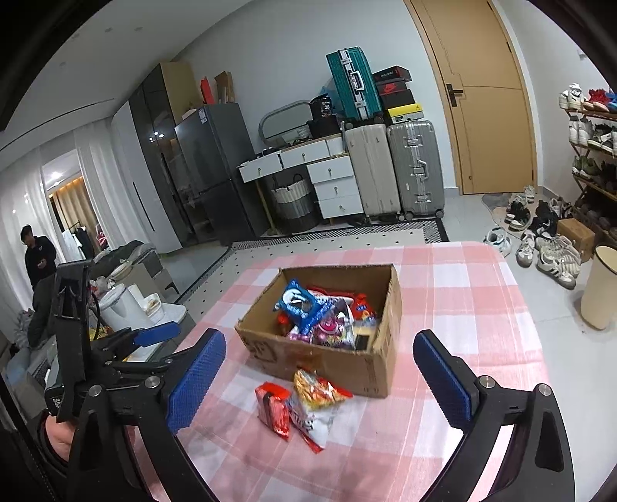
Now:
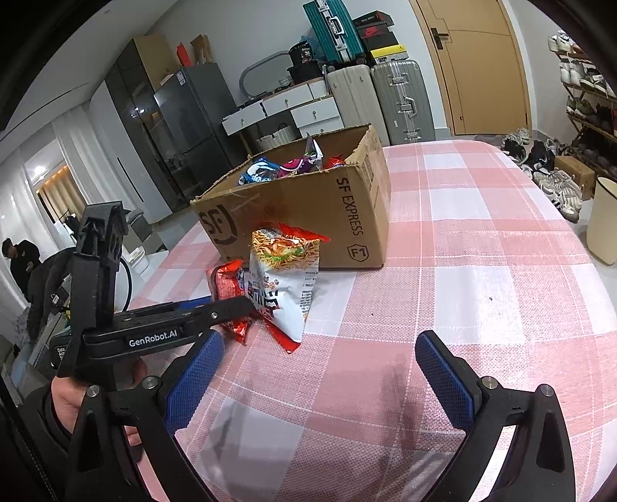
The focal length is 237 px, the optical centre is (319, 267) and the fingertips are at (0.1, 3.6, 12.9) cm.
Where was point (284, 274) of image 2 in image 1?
[319, 411]
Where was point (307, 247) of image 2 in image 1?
[338, 401]
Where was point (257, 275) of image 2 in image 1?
[298, 406]
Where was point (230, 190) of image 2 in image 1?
[276, 338]
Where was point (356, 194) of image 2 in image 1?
[376, 365]
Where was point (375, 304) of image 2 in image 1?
[379, 425]
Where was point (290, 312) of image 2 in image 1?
[320, 431]
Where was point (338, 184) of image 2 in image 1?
[365, 361]
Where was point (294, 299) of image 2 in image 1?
[323, 423]
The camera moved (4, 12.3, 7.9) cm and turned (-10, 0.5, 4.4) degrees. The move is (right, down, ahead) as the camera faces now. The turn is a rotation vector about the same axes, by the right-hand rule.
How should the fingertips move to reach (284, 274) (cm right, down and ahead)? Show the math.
In image 1: (319, 411)
Lens distortion: too large to triangulate
Depth by eye ≈ 20.4 cm
Right of the camera = (x - centre x) * depth / focal length = (284 - 319) * 20.4 / 237 = -3.0 cm
Down from the camera = (y - centre y) * depth / focal length = (274 - 267) * 20.4 / 237 = 0.6 cm
Offset = (right, down, depth) - fingertips = (-3.0, 0.6, 20.4) - (0.1, 3.6, 12.9) = (-3.1, -3.0, 7.5) cm
Between the fingers? no
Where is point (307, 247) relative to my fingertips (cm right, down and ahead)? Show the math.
In image 1: (338, 401)
Lens distortion: too large to triangulate
Depth by eye ≈ 19.4 cm
Right of the camera = (x - centre x) * depth / focal length = (307 - 319) * 19.4 / 237 = -1.0 cm
Down from the camera = (y - centre y) * depth / focal length = (247 - 267) * 19.4 / 237 = -1.6 cm
Offset = (right, down, depth) - fingertips = (-1.0, -1.6, 19.4) - (0.1, 3.6, 12.9) = (-1.1, -5.2, 6.5) cm
Between the fingers? no
